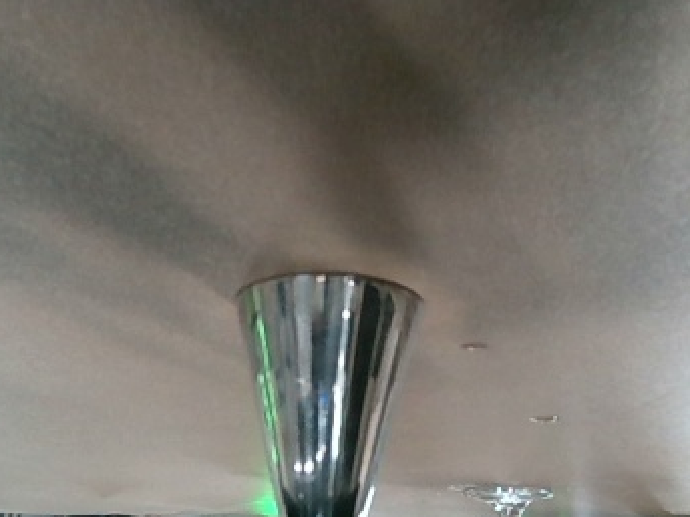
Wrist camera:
depth to the spot at pixel 330,515: 15.1 centimeters
distance the spot at pixel 395,73 to the spot at pixel 548,23: 1.8 centimeters
depth to the spot at pixel 548,23: 8.3 centimeters
